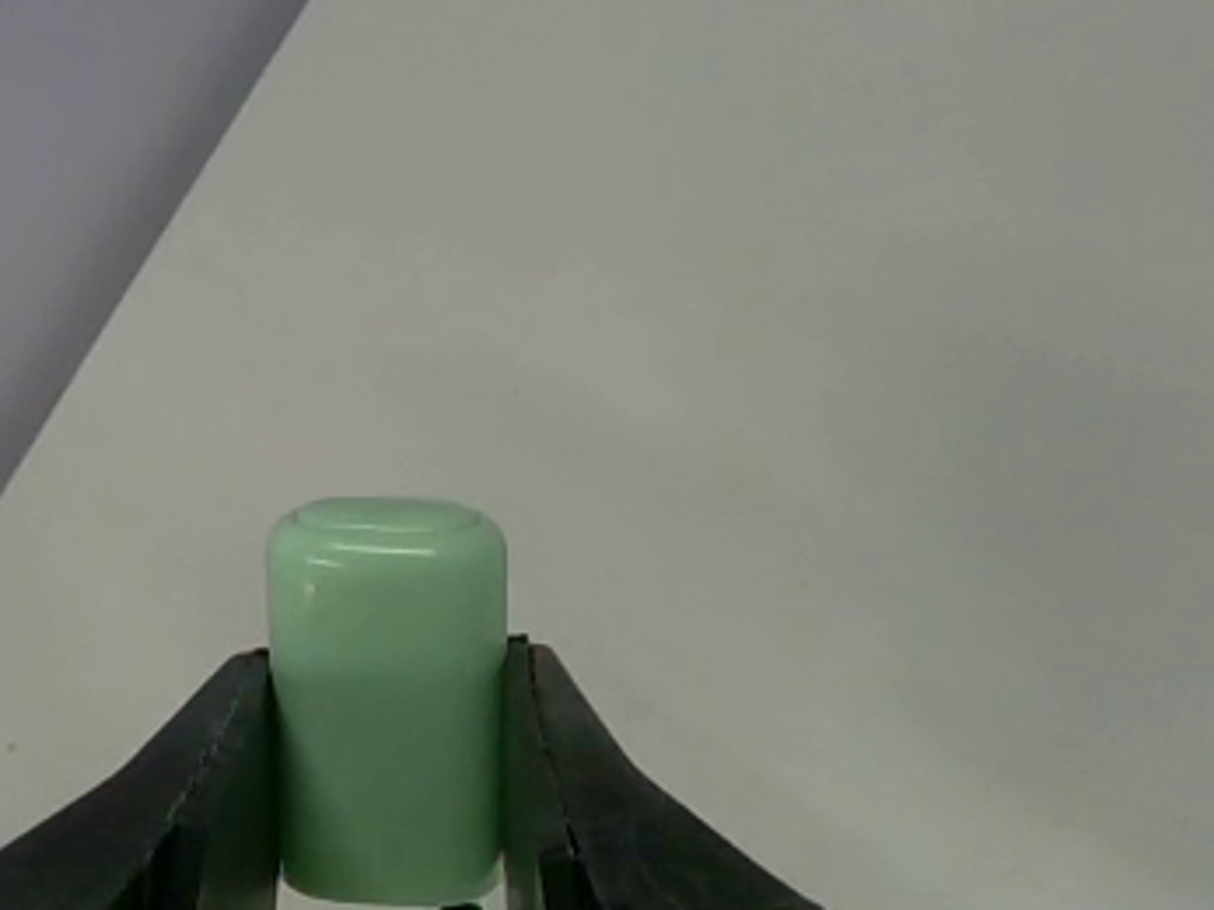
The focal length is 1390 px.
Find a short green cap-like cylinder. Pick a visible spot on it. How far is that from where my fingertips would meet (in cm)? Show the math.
Where the fingertips would meet: pixel (395, 686), depth ≈ 14.9 cm
Short green cap-like cylinder: pixel (386, 586), depth ≈ 13.6 cm
Forward = object depth - fingertip depth = 13.6 - 14.9 = -1.3 cm
Right of the fingertips ≈ 0.0 cm
Down from the fingertips ≈ -1.2 cm
Total distance = √(forward² + right² + down²) = √((-1.3)² + 0.0² + (-1.2)²) = 1.8 cm
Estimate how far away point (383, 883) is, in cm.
14.0
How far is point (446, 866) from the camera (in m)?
0.140
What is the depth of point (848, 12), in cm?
40.2
